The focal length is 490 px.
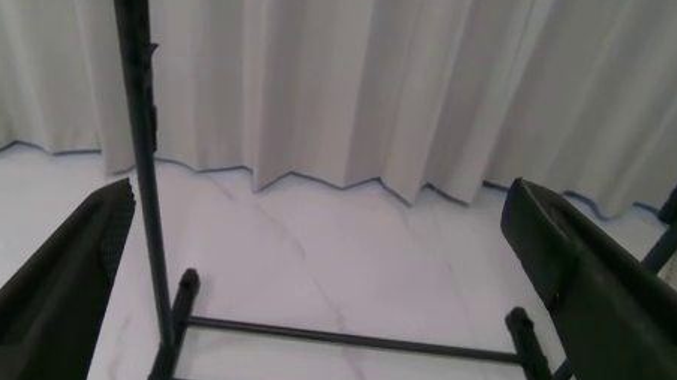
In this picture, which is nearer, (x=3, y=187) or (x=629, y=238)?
(x=3, y=187)

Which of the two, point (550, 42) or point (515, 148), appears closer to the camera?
point (550, 42)

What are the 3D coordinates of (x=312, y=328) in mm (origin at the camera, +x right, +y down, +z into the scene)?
(-55, 288, 1003)

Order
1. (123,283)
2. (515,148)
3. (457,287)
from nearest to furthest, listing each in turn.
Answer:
(123,283) → (457,287) → (515,148)

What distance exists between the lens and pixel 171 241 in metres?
1.12

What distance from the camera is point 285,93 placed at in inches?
49.08

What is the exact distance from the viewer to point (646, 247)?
1.41 m

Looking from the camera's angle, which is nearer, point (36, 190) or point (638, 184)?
point (36, 190)

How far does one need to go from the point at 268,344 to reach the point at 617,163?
42.96 inches

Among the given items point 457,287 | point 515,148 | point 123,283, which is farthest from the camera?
point 515,148

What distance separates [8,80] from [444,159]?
3.905 feet

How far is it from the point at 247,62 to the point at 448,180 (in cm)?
64.9

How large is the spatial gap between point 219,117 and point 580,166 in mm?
1019

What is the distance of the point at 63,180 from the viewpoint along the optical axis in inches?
48.73

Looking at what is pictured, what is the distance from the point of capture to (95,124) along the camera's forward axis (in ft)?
4.17

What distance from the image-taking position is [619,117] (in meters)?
1.37

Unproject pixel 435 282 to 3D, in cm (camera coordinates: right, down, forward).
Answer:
(22.5, 21.8, 117.7)

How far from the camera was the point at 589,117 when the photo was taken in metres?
1.33

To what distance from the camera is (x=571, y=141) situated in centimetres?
137.2

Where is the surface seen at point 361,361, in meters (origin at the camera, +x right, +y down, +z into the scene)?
(0.045, 0.338, 0.956)

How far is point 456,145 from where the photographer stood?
1.36m

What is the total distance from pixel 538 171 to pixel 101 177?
1.21m

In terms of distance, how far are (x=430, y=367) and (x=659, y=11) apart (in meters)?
0.95
